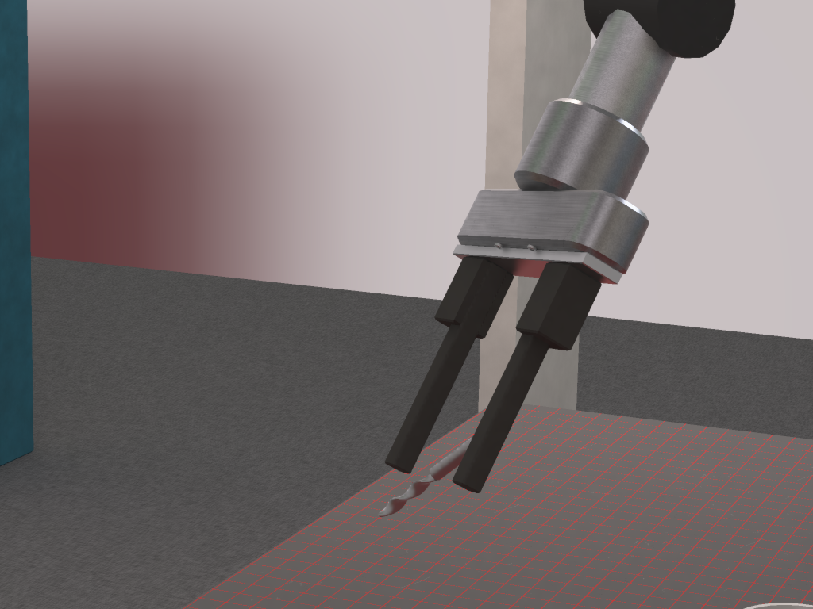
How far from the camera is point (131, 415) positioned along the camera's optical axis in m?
4.91

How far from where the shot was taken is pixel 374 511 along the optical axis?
1.53 m

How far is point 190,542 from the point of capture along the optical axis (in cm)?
405.3

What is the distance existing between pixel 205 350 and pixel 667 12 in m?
4.50

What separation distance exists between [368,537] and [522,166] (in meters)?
0.46

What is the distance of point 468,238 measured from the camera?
3.699 ft

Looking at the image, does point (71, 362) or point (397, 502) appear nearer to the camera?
point (397, 502)

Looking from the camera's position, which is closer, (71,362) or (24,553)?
(24,553)

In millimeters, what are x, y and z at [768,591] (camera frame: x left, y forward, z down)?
(-227, 1386, 181)

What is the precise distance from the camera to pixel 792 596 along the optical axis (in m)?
1.38

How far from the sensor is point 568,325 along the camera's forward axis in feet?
3.40

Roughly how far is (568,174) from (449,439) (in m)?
0.67

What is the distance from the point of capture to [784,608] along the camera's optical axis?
3.712 ft

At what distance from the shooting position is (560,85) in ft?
9.40

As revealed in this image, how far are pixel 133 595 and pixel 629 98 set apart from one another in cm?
280.8

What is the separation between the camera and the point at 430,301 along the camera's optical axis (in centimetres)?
616.5

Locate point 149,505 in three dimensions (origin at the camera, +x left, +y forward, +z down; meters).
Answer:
(0.498, 4.268, 0.390)

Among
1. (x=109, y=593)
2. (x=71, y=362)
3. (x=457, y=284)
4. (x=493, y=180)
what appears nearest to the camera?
(x=457, y=284)

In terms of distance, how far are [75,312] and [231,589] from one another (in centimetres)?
462.8

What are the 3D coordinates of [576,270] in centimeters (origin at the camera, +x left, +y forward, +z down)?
(-8.0, 103.8, -1.6)

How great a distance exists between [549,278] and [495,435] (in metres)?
0.08

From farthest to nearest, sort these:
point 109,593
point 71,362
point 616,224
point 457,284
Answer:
1. point 71,362
2. point 109,593
3. point 457,284
4. point 616,224

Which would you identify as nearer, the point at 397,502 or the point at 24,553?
the point at 397,502
